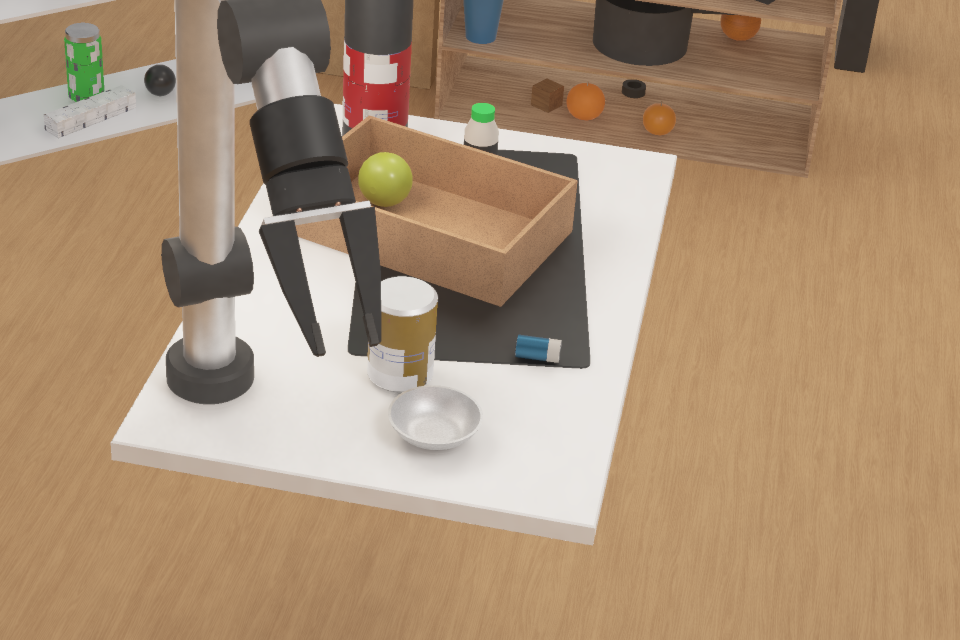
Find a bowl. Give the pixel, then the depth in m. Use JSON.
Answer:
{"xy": [435, 417], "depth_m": 1.991}

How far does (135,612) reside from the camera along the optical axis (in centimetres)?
256.7

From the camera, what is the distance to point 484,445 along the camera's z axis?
1963mm

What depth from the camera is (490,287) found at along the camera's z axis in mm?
2169

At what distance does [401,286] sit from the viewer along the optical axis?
78.78 inches

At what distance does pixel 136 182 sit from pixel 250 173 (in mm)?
220

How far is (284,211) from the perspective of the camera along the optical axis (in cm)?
154.5

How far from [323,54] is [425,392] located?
20.36 inches

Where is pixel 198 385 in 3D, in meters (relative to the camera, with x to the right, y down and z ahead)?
(-0.303, 0.070, 1.972)

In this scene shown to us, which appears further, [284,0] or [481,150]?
[481,150]

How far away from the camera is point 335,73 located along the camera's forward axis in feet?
12.85

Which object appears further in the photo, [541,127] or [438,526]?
[541,127]

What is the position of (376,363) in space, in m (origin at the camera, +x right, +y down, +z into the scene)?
(-0.114, 0.048, 2.012)

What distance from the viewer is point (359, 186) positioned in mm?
2324

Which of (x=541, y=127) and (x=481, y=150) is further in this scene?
(x=541, y=127)

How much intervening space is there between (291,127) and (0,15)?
2.03 metres

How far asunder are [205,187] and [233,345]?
0.21 metres

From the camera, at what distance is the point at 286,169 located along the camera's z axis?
1.54 meters
